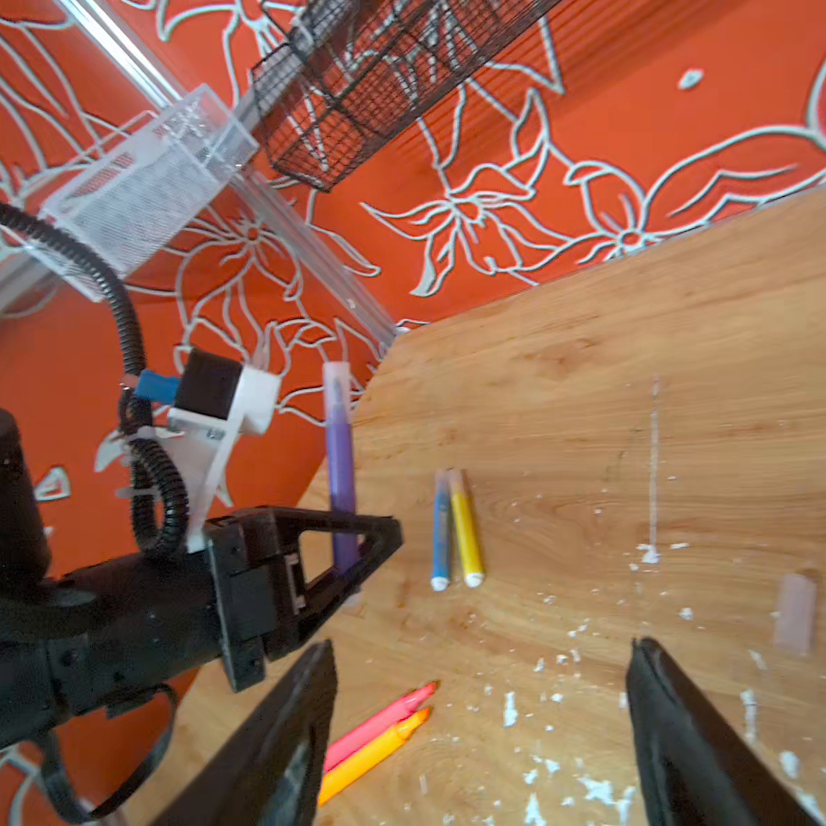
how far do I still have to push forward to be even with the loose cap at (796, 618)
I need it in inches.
About 4.3 inches along the axis.

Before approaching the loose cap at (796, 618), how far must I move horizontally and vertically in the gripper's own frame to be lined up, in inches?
The gripper should go 6.8 inches right and 4.9 inches down.

